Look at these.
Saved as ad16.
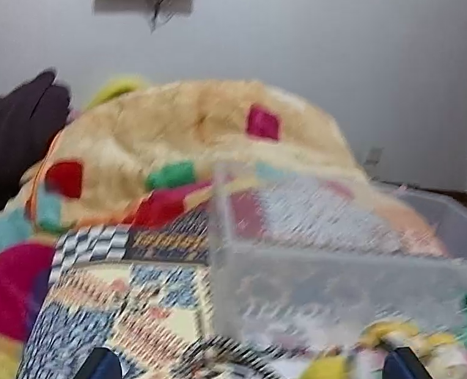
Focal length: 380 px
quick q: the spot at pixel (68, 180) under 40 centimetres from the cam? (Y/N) N
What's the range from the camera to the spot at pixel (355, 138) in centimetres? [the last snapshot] 188.3 centimetres
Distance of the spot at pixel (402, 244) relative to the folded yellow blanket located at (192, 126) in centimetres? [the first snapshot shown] 52.9 centimetres
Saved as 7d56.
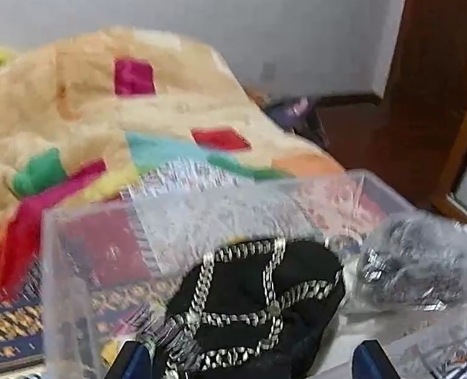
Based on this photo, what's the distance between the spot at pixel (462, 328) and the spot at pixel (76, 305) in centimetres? 23.7 centimetres
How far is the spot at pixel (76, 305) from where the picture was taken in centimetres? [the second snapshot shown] 21.5 centimetres
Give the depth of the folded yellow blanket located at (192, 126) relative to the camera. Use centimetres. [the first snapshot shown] 80.8 centimetres
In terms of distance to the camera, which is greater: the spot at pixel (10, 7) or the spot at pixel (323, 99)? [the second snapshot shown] the spot at pixel (323, 99)
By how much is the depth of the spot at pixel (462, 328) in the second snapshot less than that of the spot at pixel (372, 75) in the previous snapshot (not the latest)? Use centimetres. 157.2 centimetres
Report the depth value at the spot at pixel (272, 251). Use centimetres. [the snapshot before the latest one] 18.9 centimetres
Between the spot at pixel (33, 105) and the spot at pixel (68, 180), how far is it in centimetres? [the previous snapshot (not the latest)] 30.4 centimetres
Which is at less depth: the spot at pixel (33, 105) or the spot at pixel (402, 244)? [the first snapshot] the spot at pixel (402, 244)
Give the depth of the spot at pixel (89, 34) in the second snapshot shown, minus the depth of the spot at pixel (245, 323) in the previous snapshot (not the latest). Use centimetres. 51.9 centimetres
